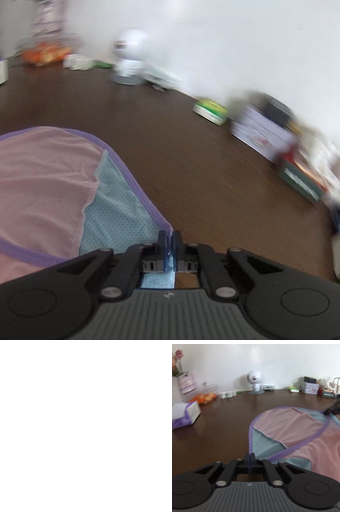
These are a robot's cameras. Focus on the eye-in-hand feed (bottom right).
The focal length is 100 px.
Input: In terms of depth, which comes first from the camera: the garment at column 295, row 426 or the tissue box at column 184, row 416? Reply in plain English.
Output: the garment
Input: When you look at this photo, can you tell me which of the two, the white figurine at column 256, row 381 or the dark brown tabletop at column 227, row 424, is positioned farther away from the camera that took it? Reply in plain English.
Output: The white figurine is the farther one.
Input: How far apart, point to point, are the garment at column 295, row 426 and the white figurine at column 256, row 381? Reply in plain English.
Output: approx 35 cm
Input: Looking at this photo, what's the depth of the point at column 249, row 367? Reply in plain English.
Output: About 50 cm.
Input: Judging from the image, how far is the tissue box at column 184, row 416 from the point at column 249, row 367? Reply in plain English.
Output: I'd say 45 cm.
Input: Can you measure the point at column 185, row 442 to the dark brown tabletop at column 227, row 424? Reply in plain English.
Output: I get 15 cm.
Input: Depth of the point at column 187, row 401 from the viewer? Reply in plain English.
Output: Depth: 50 cm.
